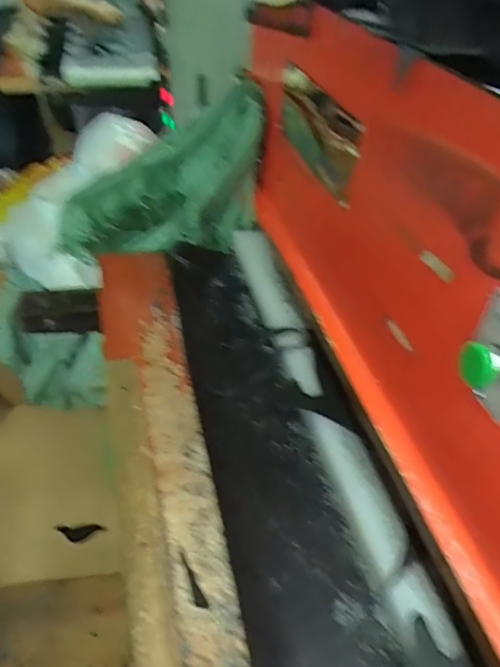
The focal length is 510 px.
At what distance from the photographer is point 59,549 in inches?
60.10

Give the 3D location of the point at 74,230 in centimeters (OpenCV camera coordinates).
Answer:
(-29.7, -17.3, 86.1)

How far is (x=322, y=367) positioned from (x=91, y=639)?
0.987 metres

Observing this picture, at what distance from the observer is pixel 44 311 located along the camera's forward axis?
2.677ft

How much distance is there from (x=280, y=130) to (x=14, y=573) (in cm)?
143.8

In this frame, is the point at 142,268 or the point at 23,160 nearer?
the point at 142,268

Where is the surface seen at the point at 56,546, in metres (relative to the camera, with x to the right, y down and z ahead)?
(-0.581, 0.638, 1.527)

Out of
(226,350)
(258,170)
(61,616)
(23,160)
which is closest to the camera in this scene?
(226,350)

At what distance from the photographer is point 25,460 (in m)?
1.572

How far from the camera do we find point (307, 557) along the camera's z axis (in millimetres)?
538

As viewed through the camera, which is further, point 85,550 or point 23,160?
point 23,160

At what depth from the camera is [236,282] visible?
0.841 meters

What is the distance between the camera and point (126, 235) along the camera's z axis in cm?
91.3

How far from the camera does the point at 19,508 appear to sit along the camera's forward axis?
1531 millimetres

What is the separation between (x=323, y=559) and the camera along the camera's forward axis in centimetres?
53.5

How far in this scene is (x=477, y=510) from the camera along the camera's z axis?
492 millimetres

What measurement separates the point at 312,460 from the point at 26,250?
1.118m

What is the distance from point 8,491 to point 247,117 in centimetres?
130.8

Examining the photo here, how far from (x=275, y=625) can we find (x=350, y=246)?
1.434ft

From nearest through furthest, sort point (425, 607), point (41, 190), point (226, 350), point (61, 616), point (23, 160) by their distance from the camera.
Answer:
point (425, 607) < point (226, 350) < point (61, 616) < point (41, 190) < point (23, 160)

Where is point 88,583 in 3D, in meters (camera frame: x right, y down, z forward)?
(-0.410, 0.636, 1.294)

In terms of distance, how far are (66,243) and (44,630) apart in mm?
950
